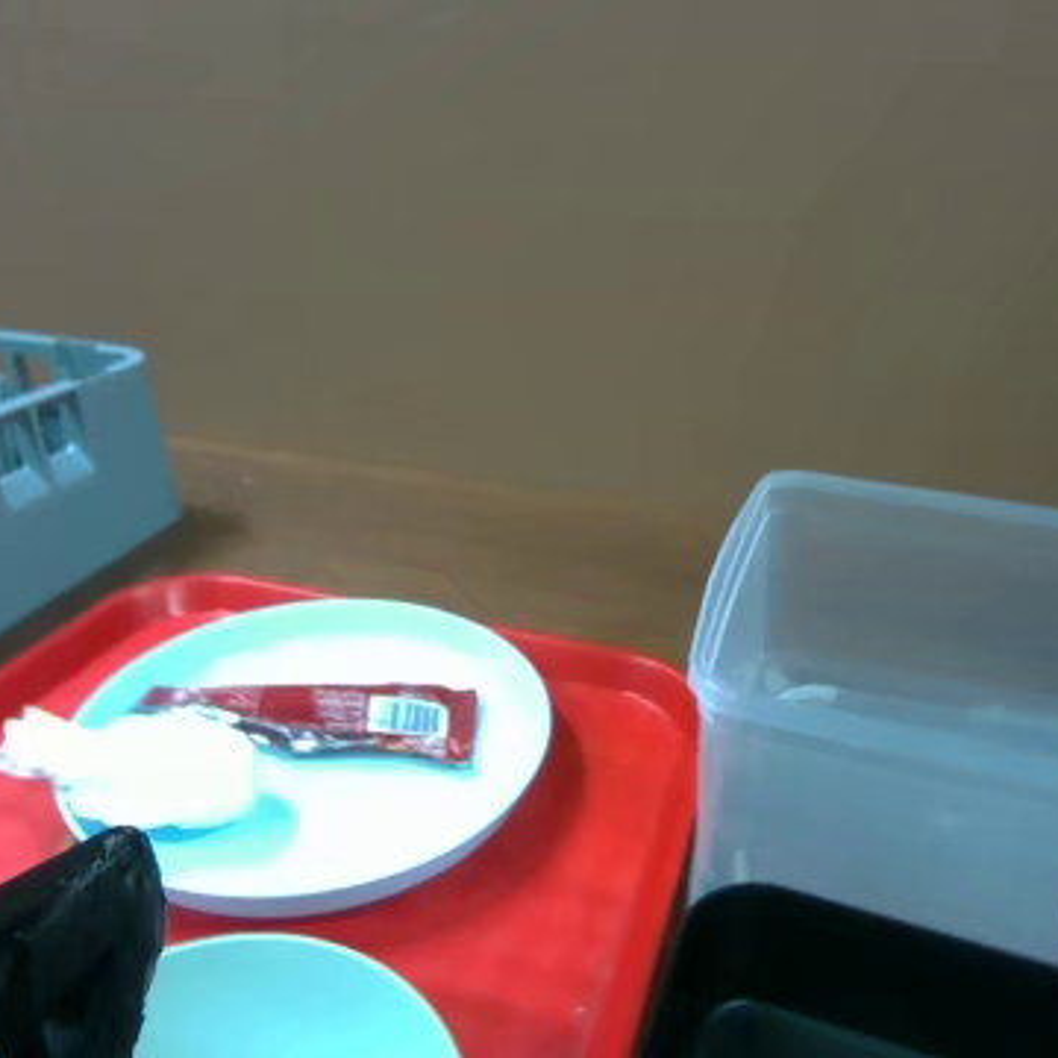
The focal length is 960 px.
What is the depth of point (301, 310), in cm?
64.3
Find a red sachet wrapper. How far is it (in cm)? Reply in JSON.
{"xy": [318, 718], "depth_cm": 38.3}
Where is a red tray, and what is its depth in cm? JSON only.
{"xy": [521, 938], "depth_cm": 31.1}
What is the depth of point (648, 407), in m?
0.61
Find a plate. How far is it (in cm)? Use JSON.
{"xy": [365, 821], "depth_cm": 34.9}
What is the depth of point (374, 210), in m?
0.60
